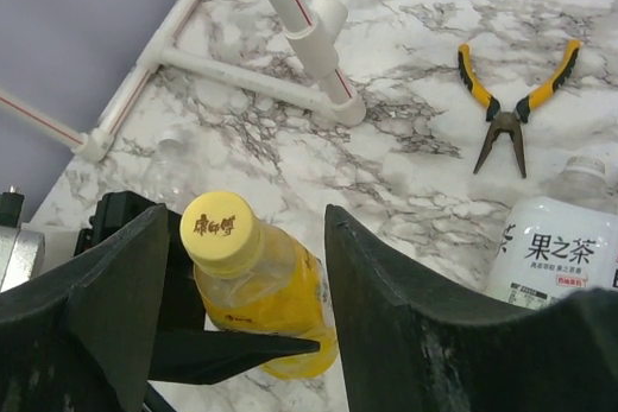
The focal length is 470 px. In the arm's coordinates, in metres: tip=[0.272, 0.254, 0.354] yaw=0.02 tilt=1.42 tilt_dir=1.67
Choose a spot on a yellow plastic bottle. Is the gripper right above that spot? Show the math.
Yellow plastic bottle: at (263, 285)
Going straight down, the gripper lands at: (430, 352)
Offset right in the image: about -0.027 m
Offset up in the image: about -0.001 m
Image right, in the arm's axes = (cos(yaw), sin(yaw)) = (cos(0.02), sin(0.02)) = (1.000, 0.020)
Image up, in the arm's axes = (-sin(yaw), cos(yaw)) = (-0.020, 1.000)
Move = offset right * image right + offset up * image up = -0.027 * (1.000, 0.020) + (-0.001) * (-0.020, 1.000) = (-0.027, -0.002) m
Target = tip + move = (0.272, 0.254) + (-0.027, -0.002) = (0.245, 0.252) m
Distance to move = sqrt((-0.027)^2 + (-0.002)^2) = 0.027 m
Lined up (within 0.02 m)? 0.027 >= 0.02, so no
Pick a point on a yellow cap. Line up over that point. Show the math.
Yellow cap: at (220, 230)
Going straight down, the gripper lands at: (430, 352)
Offset right in the image: about -0.022 m
Offset up in the image: about 0.007 m
Image right, in the arm's axes = (cos(yaw), sin(yaw)) = (cos(0.02), sin(0.02)) = (1.000, 0.020)
Image up, in the arm's axes = (-sin(yaw), cos(yaw)) = (-0.020, 1.000)
Move = offset right * image right + offset up * image up = -0.022 * (1.000, 0.020) + 0.007 * (-0.020, 1.000) = (-0.022, 0.007) m
Target = tip + move = (0.272, 0.254) + (-0.022, 0.007) = (0.250, 0.261) m
Distance to move = sqrt((-0.022)^2 + 0.007^2) = 0.023 m
Lined up already (within 0.02 m)? 0.023 >= 0.02, so no
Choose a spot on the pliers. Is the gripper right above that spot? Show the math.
Pliers: at (505, 121)
Going straight down, the gripper lands at: (430, 352)
Offset right in the image: about 0.112 m
Offset up in the image: about 0.200 m
Image right, in the arm's axes = (cos(yaw), sin(yaw)) = (cos(0.02), sin(0.02)) = (1.000, 0.020)
Image up, in the arm's axes = (-sin(yaw), cos(yaw)) = (-0.020, 1.000)
Move = offset right * image right + offset up * image up = 0.112 * (1.000, 0.020) + 0.200 * (-0.020, 1.000) = (0.108, 0.202) m
Target = tip + move = (0.272, 0.254) + (0.108, 0.202) = (0.380, 0.456) m
Distance to move = sqrt(0.108^2 + 0.202^2) = 0.229 m
Lined up (within 0.02 m)? 0.229 >= 0.02, so no
